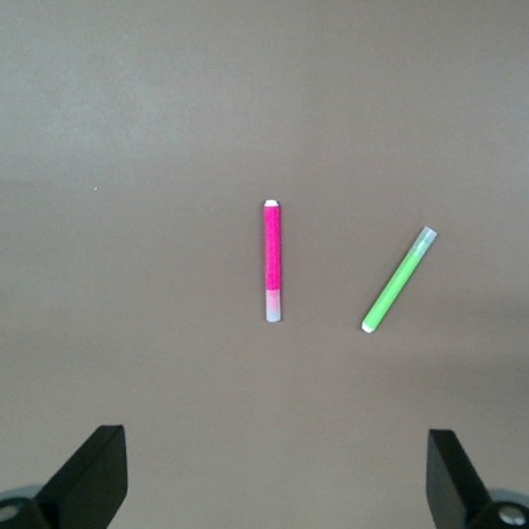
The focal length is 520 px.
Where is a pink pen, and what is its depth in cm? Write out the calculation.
Location: (269, 207)
Endpoints: (271, 199), (271, 321)
Span in pixels = 321 - 199 = 122 px
True span ≈ 13.4 cm
Depth = focal length · true span / span in pixels = 520 · 13.4 / 122 = 57.1 cm
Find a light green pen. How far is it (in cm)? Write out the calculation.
Location: (411, 260)
Endpoints: (365, 330), (431, 229)
Span in pixels = √((431 - 365)² + (330 - 229)²) = 121 px
True span ≈ 13.2 cm
Depth = focal length · true span / span in pixels = 520 · 13.2 / 121 = 56.7 cm
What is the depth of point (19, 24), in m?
0.533
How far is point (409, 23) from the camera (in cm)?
52.8
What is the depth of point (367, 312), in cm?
57.4
